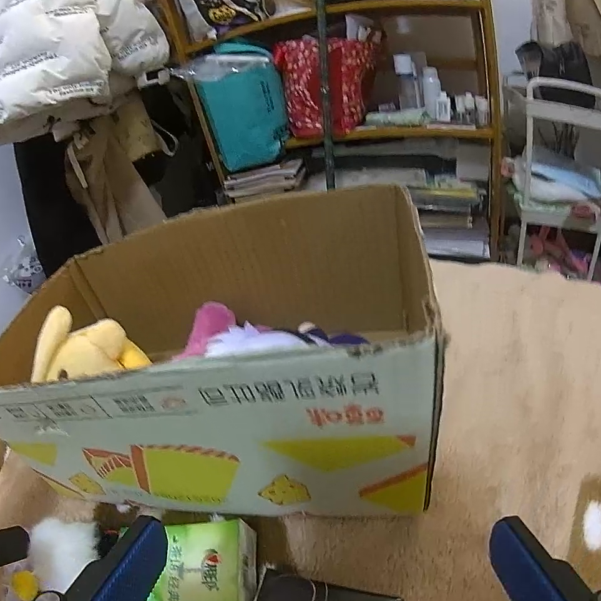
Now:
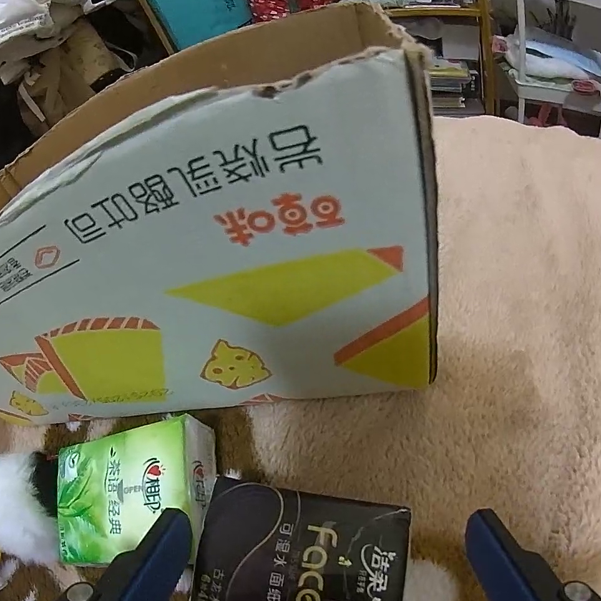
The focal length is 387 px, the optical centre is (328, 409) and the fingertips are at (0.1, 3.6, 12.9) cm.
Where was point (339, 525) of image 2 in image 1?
out of view
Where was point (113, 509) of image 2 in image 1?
[173, 583]
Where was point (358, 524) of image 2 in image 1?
out of view
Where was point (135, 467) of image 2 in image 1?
[195, 554]
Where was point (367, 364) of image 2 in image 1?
[381, 497]
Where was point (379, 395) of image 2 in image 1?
[385, 518]
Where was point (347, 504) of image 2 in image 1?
[360, 594]
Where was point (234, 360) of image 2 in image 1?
[287, 487]
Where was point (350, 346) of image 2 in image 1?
[371, 486]
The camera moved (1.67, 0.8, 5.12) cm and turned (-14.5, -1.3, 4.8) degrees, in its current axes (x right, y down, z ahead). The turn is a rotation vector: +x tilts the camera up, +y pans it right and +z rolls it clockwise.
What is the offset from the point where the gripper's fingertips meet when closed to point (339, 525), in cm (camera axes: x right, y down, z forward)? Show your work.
Match in image 1: out of view, so can't triangulate
Depth ≈ 11.2 cm
Right of the camera = (x - centre x) * depth / focal length = (339 - 328) * 11.2 / 387 = 0.3 cm
Down from the camera = (y - centre y) * depth / focal length = (525 - 409) * 11.2 / 387 = 3.4 cm
From the fingertips = (right, down, depth) - fingertips = (0.3, 3.4, 11.2) - (0.1, 3.6, 12.9) = (0.2, -0.2, -1.7) cm
Between the fingers? yes
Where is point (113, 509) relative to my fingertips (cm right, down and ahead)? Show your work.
Match in image 1: (173, 583)
Lens distortion: too large to triangulate
Depth ≈ 12.4 cm
Right of the camera ≈ -8.0 cm
Down from the camera ≈ 3.7 cm
From the fingertips = (right, down, depth) - fingertips = (-8.0, 3.7, 12.4) - (0.1, 3.6, 12.9) = (-8.1, 0.1, -0.5) cm
Between the fingers? no
